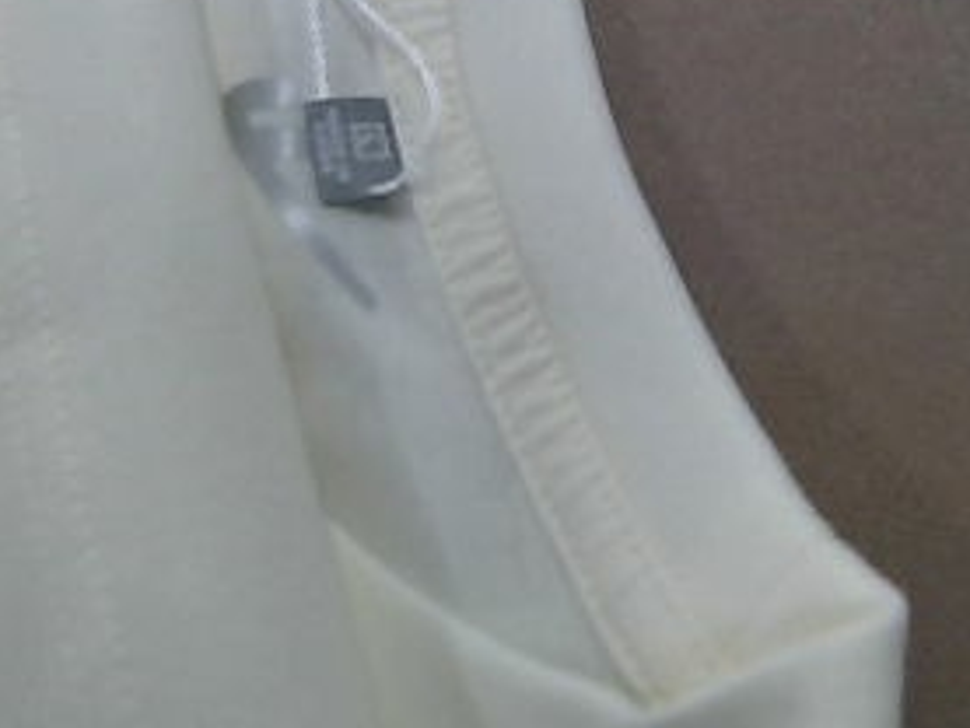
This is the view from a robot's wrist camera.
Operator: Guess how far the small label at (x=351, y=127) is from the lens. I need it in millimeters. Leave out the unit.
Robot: 212
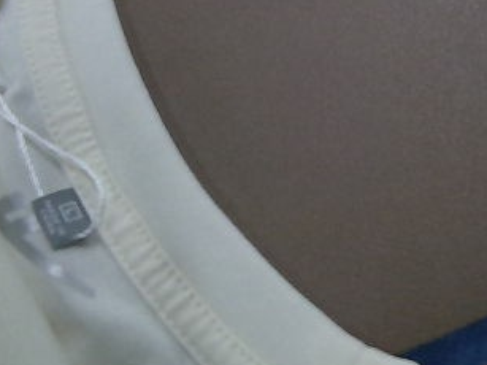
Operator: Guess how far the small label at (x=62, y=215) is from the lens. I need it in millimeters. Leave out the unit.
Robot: 196
